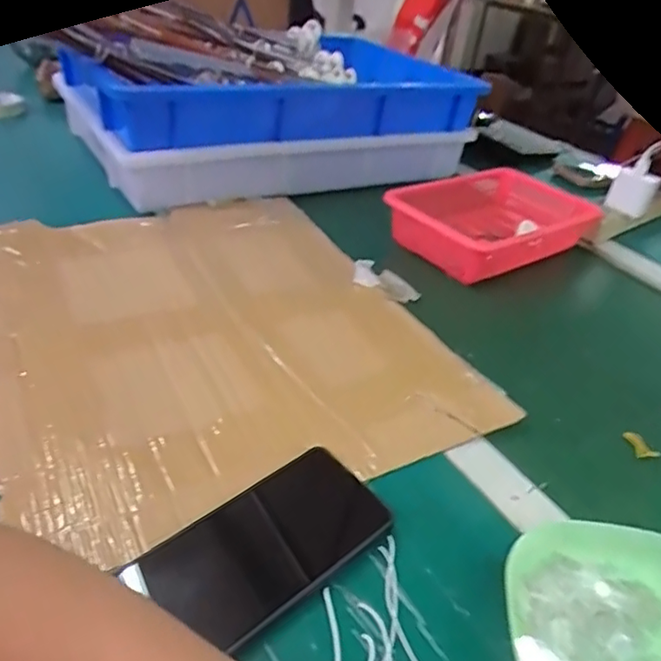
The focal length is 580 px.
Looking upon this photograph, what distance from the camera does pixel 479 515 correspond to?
15.69 inches

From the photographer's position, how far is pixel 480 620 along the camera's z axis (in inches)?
13.17

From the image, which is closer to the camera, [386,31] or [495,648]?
[495,648]

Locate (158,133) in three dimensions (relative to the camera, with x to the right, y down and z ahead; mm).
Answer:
(-193, -222, 653)

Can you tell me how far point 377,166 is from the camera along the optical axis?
0.878 meters

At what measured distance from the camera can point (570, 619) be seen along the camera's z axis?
330 mm

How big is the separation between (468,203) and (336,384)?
448 millimetres

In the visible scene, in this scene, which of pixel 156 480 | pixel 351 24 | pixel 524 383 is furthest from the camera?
pixel 351 24

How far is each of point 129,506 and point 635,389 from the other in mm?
459

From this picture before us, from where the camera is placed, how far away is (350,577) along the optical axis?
1.152ft

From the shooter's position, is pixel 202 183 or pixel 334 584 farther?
pixel 202 183

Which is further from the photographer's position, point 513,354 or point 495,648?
point 513,354

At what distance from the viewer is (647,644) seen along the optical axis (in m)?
0.325

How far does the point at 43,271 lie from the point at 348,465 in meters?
0.435

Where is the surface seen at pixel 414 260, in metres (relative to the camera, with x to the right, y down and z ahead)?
(0.105, -0.087, 0.723)

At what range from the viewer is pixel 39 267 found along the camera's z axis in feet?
2.080

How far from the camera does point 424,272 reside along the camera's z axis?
0.712 meters

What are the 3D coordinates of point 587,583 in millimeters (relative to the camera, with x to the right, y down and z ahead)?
(154, 151, 347)

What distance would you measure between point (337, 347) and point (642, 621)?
286mm

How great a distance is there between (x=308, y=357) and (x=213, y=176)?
1.181 ft

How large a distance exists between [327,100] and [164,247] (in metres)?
0.288

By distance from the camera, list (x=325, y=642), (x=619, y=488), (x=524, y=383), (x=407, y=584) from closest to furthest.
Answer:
1. (x=325, y=642)
2. (x=407, y=584)
3. (x=619, y=488)
4. (x=524, y=383)

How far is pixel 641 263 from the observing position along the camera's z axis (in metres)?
0.775
